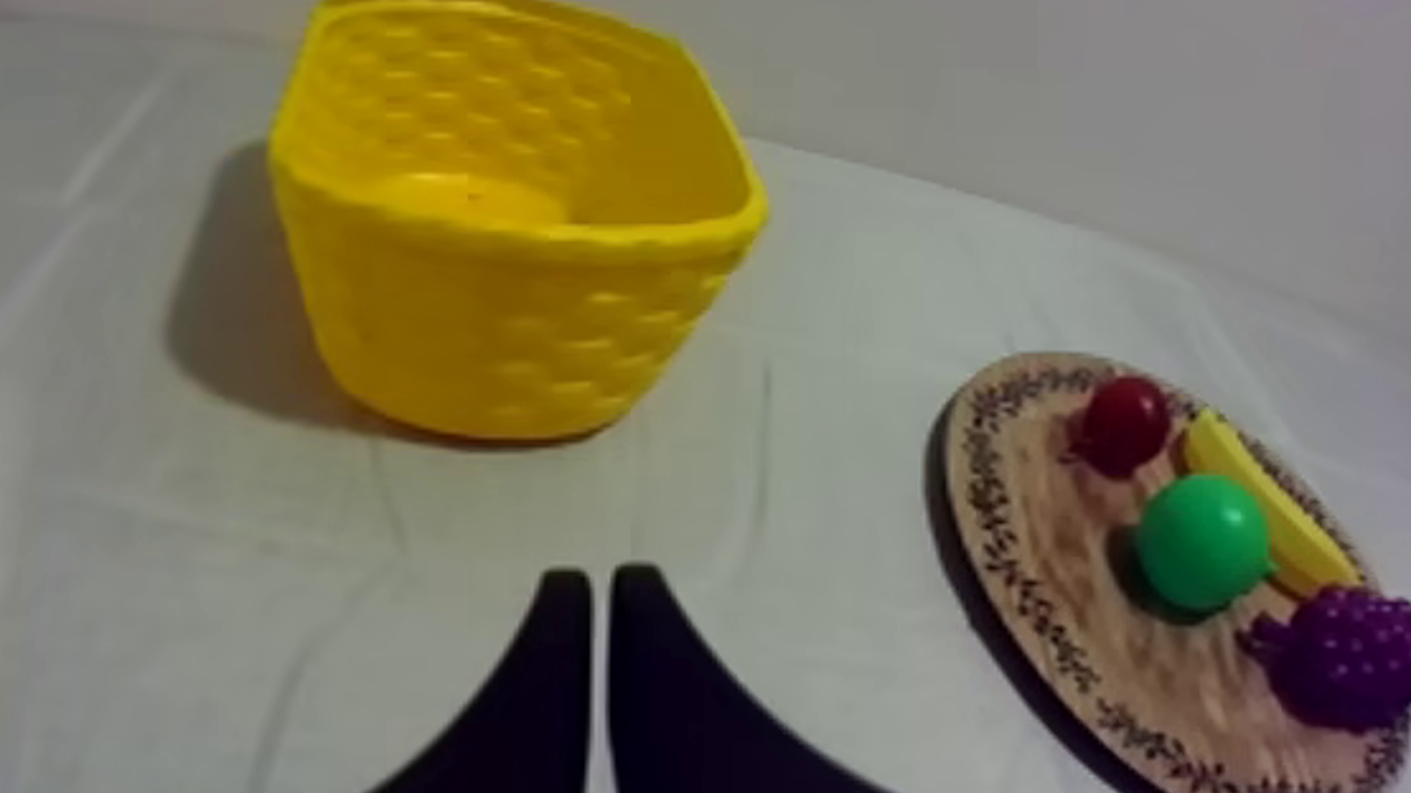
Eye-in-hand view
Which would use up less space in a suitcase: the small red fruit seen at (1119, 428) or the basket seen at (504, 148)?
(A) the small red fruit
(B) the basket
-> A
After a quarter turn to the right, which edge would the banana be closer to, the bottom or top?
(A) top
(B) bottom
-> B
